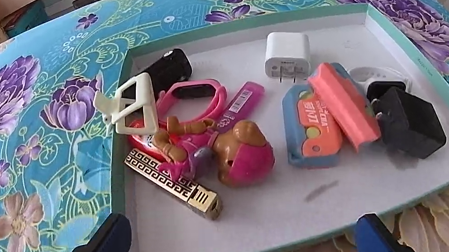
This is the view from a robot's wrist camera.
- Is the white charger at pixel (284, 53) too wide to fit in the gripper, which opens to 0.02 metres? Format: JSON
- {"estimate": true}
- Determine if the black charger at pixel (412, 123) sits right or left of the gold patterned bar in the picture. Format: JSON
- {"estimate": "right"}
- What horizontal direction, left or right, takes the pink toy dog to the white clip in this picture? Format: JSON
- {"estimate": "left"}
- To put the white charger at pixel (284, 53) where the white clip is, should it go right or left in the photo? Format: JSON
- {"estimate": "left"}
- In image coordinates, must the gold patterned bar move up or down to reach the white charger at pixel (284, 53)? Format: JSON
- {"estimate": "up"}
- If the pink toy dog at pixel (237, 151) marks the destination, how far should the pink watch at pixel (197, 99) travel left/right, up/down and forward/back as the camera sees it? Answer in m. No need to be exact. Use signs: + is right and up and forward. Format: JSON
- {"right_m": 0.04, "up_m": -0.04, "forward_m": -0.08}
- In this photo, which way must the white clip travel vertically to reach the pink toy dog: up or down? Format: JSON
- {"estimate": "down"}
